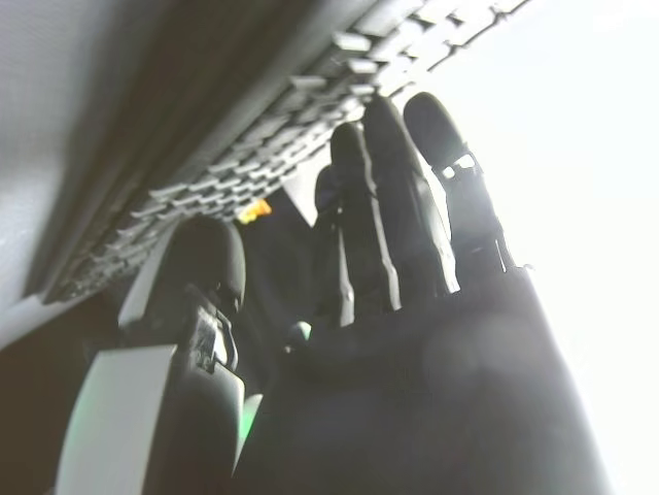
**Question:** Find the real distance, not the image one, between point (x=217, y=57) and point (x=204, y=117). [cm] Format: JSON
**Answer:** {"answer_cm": 2.0}

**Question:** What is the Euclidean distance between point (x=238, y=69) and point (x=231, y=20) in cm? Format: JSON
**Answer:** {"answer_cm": 1.2}

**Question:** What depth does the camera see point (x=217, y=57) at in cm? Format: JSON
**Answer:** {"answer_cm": 8.3}

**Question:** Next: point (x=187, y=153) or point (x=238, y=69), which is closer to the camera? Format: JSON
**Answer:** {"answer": "point (x=238, y=69)"}

